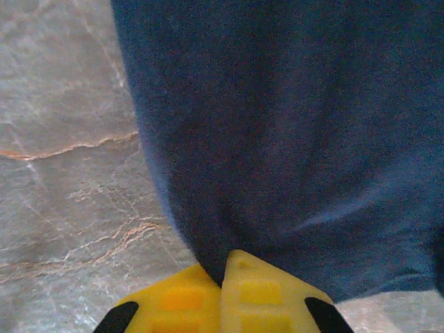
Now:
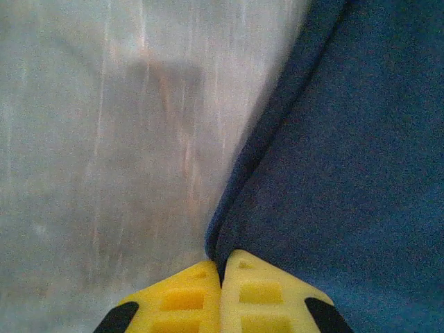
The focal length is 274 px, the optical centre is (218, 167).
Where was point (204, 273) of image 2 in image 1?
moved
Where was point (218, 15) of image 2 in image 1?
out of view
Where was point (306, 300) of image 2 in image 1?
on the gripper
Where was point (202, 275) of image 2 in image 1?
moved
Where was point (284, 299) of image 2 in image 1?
on the gripper
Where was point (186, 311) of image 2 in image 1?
on the gripper
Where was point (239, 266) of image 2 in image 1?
moved
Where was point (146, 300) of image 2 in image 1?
on the gripper
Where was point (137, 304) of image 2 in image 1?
on the gripper
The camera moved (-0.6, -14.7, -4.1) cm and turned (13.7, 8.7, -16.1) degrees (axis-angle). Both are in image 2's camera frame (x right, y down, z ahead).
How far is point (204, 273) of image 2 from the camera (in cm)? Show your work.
Match in image 1: it moved, so can't triangulate
Depth by eye ≈ 7.9 cm
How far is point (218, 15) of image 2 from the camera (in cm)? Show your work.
Match in image 1: out of view, so can't triangulate
Depth by eye ≈ 7.8 cm
